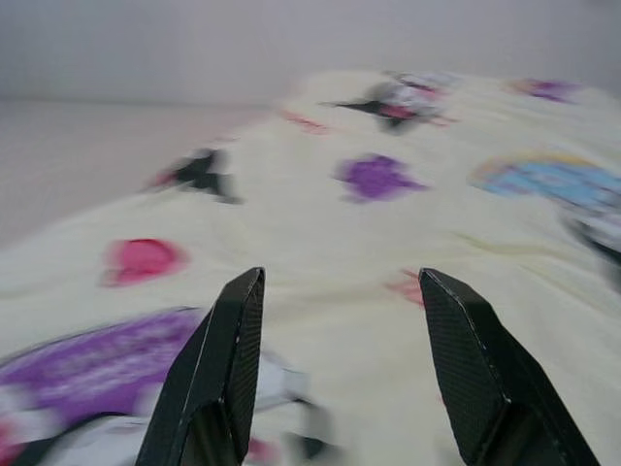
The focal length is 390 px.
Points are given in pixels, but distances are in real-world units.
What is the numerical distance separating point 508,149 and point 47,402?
1.788 feet

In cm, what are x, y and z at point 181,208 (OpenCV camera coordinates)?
(-14.9, -2.6, 46.4)

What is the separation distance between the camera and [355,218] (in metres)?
0.428

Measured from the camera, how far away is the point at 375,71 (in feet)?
2.850

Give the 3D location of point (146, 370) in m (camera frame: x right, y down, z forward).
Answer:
(-0.105, 0.090, 0.255)

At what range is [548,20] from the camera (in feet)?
2.633

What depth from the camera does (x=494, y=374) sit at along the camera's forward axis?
71 mm

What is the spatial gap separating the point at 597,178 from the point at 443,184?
16.0 centimetres

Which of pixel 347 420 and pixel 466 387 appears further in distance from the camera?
pixel 347 420

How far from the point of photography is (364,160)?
1.805ft

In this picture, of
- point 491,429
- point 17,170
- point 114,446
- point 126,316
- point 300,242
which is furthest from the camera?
point 17,170

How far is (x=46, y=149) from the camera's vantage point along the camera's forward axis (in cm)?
91.4

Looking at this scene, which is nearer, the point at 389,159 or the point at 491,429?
the point at 491,429

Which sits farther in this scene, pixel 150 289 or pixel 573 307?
pixel 150 289

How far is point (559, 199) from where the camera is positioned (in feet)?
1.321

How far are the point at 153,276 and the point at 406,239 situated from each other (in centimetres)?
23.7

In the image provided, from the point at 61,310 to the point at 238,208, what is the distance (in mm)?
206

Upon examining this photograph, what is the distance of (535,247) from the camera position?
0.341 m

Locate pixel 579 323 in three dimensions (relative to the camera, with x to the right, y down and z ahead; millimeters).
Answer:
(181, 62, 262)

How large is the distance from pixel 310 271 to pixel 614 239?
267mm

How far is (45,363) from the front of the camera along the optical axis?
259 millimetres

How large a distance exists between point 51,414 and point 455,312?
251mm

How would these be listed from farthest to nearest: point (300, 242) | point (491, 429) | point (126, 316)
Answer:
1. point (300, 242)
2. point (126, 316)
3. point (491, 429)
